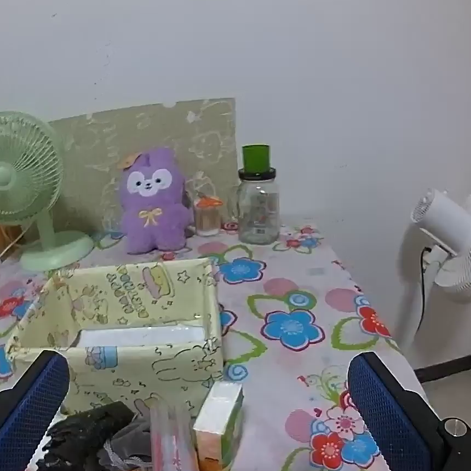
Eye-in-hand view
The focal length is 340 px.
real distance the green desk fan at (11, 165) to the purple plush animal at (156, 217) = 29.2 centimeters
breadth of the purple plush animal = 12.4 centimeters
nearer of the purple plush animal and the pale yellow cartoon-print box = The pale yellow cartoon-print box
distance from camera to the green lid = 58.7 centimeters
